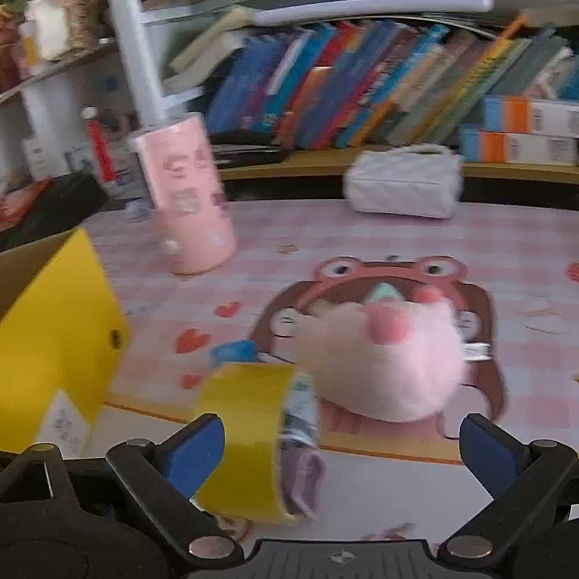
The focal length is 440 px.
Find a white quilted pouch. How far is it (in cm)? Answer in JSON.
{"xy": [418, 181], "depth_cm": 44.6}
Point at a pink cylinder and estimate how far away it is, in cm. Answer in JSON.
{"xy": [190, 218], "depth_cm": 42.2}
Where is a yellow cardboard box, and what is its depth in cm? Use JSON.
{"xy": [24, 329], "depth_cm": 23.5}
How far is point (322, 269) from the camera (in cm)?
42.7
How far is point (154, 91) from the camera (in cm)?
54.4
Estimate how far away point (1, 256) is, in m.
0.323
